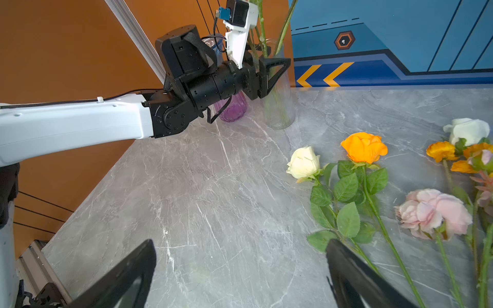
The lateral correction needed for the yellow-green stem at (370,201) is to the right.
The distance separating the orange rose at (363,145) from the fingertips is 34.3 centimetres.
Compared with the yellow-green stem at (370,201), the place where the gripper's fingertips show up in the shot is lower.
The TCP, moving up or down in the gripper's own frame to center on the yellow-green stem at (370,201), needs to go 12.6 centimetres down.
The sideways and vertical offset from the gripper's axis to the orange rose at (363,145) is 24.1 centimetres right and 5.8 centimetres down.
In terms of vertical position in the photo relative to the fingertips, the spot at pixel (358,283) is further down.
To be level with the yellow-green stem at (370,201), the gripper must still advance 16.7 centimetres.
